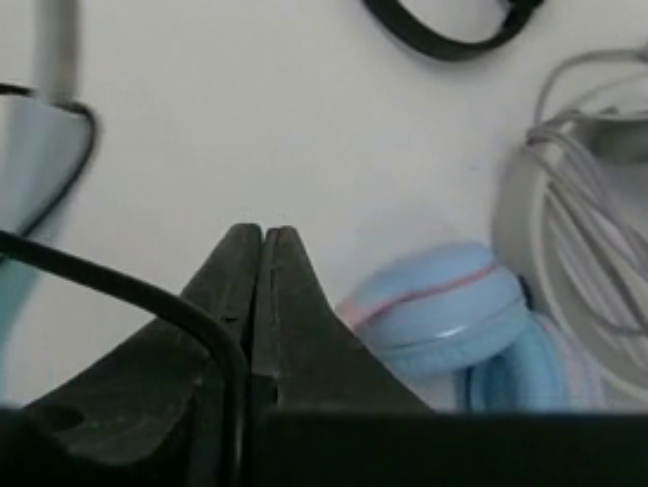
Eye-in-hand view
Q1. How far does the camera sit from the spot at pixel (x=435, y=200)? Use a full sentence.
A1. The spot at pixel (x=435, y=200) has a depth from the camera of 0.559 meters.

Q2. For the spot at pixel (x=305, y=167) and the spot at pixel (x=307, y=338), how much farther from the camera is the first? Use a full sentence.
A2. The distance from the camera to the spot at pixel (x=305, y=167) exceeds that to the spot at pixel (x=307, y=338) by 0.421 meters.

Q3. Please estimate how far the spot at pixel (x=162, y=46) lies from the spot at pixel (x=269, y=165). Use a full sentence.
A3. The real-world distance between the spot at pixel (x=162, y=46) and the spot at pixel (x=269, y=165) is approximately 0.086 meters.

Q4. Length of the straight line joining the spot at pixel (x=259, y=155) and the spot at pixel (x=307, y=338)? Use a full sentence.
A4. distance from the spot at pixel (x=259, y=155) to the spot at pixel (x=307, y=338) is roughly 0.413 meters

